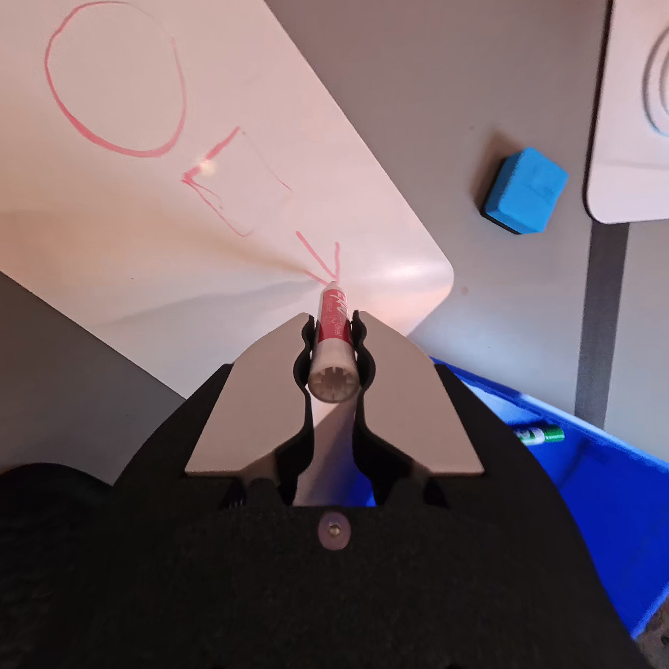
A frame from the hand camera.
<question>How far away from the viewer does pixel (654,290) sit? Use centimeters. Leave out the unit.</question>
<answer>30.3</answer>
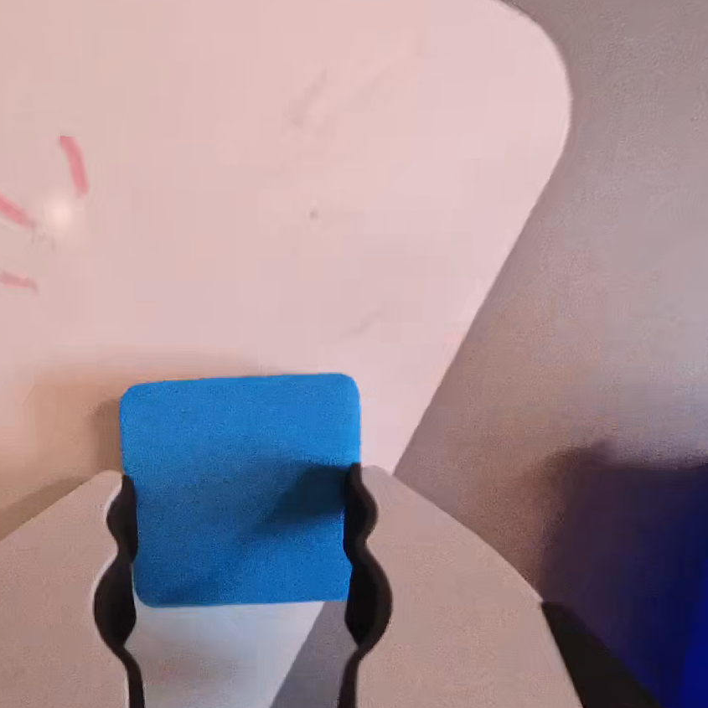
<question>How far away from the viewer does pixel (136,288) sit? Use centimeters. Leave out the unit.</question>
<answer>15.9</answer>
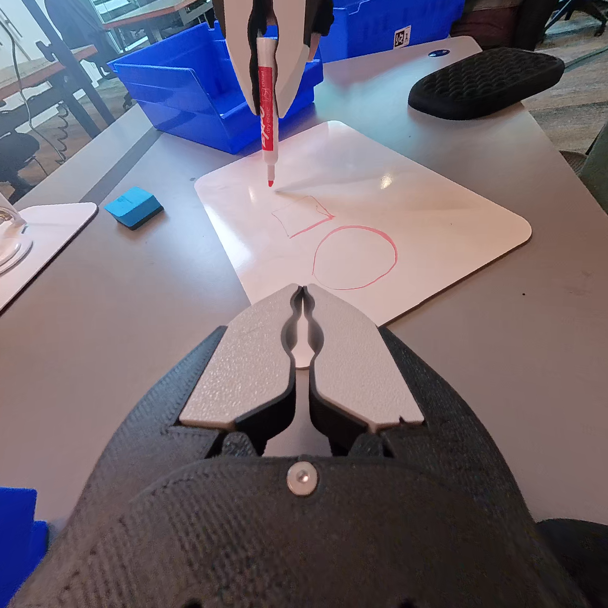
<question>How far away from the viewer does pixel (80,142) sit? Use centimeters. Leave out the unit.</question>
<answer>277.6</answer>
